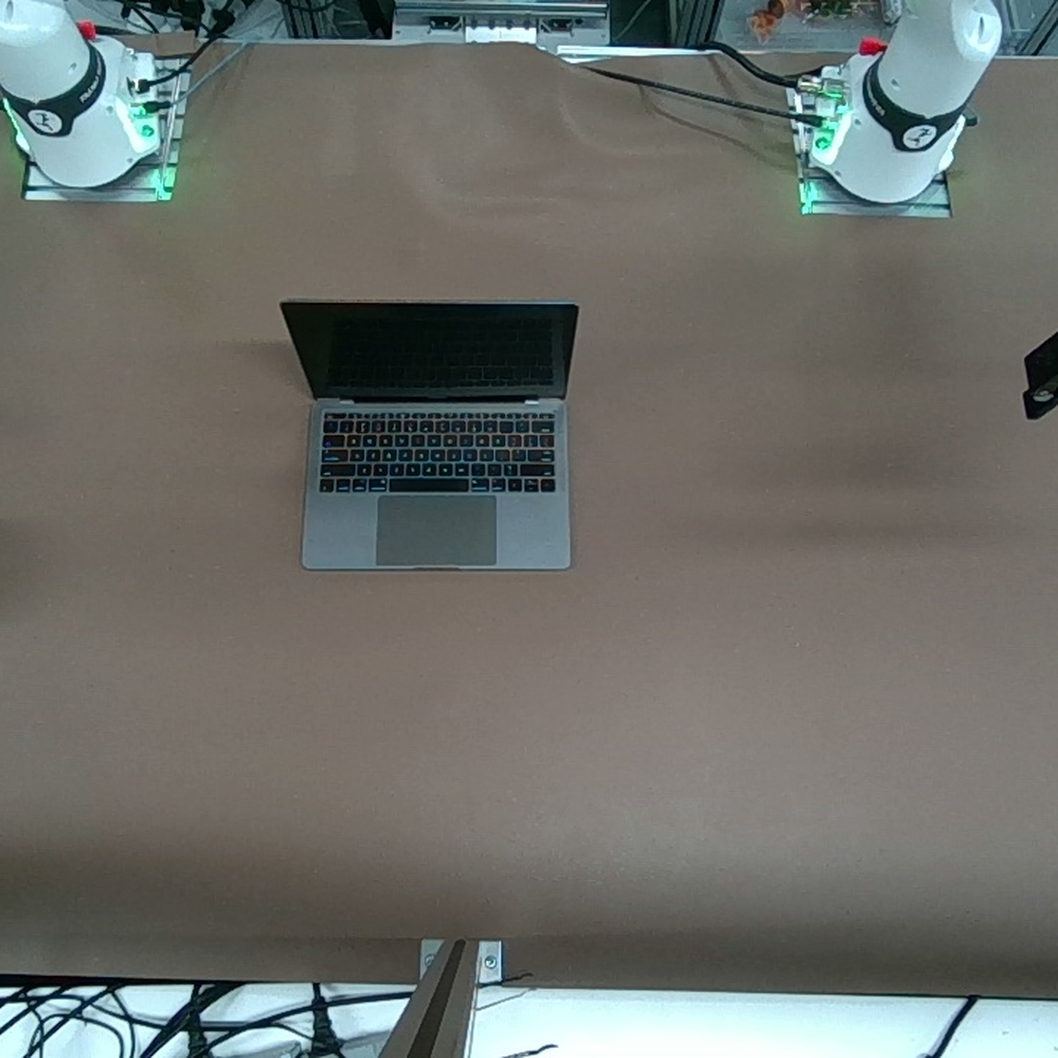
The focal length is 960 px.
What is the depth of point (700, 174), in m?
1.259
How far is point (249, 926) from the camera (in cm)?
96.9
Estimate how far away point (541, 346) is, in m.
1.174
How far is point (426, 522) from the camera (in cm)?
110.1
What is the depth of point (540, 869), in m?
0.991
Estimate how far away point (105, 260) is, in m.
1.225
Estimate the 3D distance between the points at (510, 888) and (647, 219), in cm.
83.1
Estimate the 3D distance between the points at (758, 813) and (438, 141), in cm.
92.0
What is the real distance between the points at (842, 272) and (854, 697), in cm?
53.8
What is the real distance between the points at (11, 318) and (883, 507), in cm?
108.7
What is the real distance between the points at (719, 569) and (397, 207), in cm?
61.2
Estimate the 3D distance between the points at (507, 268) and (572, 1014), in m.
0.855
